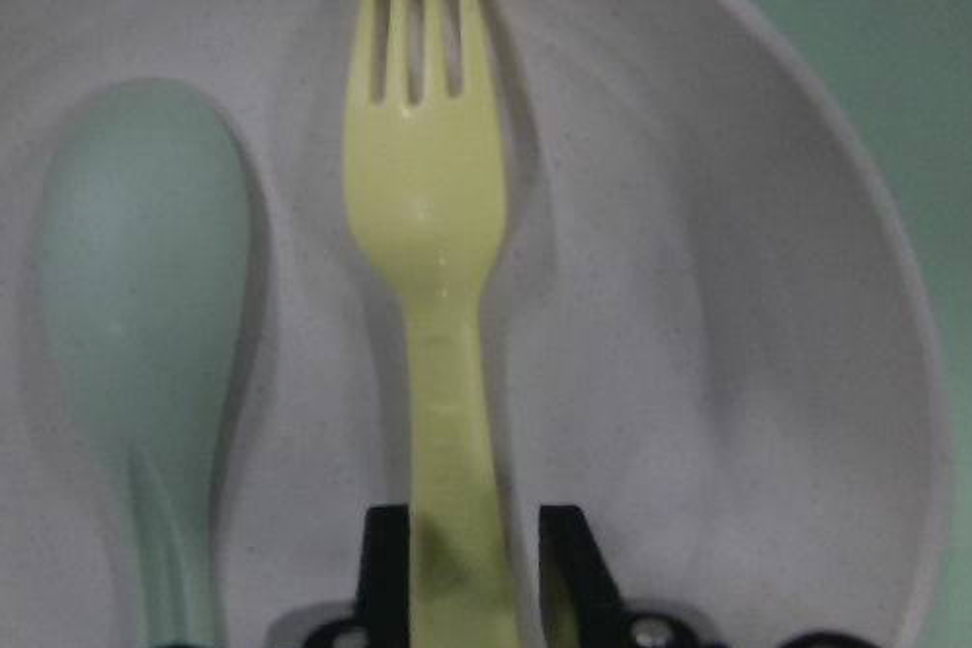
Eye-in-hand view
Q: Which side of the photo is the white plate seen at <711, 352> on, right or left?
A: right
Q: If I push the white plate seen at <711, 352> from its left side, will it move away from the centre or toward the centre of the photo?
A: away from the centre
